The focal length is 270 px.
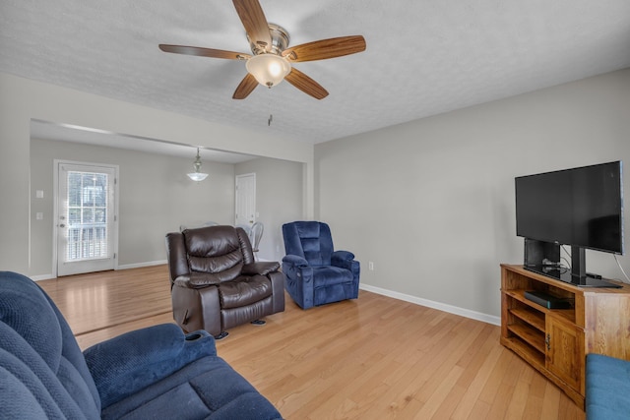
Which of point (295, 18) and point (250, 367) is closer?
point (295, 18)

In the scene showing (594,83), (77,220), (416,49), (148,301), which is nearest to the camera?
(416,49)

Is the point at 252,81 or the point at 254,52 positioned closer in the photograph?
the point at 254,52

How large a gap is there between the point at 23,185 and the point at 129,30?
1.71 m

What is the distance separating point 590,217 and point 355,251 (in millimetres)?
2730

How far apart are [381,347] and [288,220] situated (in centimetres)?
345

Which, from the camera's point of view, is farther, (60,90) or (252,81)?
(60,90)

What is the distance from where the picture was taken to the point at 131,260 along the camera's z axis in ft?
18.3

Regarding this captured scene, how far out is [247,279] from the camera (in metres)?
2.94

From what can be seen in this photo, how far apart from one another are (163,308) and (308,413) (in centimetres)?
255

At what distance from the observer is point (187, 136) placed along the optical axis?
3.29m

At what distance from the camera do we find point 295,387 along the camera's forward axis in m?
1.91

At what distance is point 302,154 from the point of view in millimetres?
4621

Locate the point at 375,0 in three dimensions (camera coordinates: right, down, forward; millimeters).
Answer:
(340, -1178, 1500)

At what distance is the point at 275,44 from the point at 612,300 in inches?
107

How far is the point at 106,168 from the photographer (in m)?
5.26

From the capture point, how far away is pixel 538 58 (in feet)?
6.81

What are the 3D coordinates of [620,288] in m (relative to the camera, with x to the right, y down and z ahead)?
(2.01, 0.52, 1.76)

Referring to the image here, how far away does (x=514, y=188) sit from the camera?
2764 mm

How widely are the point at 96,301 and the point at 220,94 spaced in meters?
3.26

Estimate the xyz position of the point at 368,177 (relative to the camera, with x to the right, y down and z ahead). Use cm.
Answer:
(81, -49, 403)

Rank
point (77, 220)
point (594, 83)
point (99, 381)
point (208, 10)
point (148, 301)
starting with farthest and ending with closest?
1. point (77, 220)
2. point (148, 301)
3. point (594, 83)
4. point (208, 10)
5. point (99, 381)

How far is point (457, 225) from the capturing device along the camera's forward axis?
315 centimetres
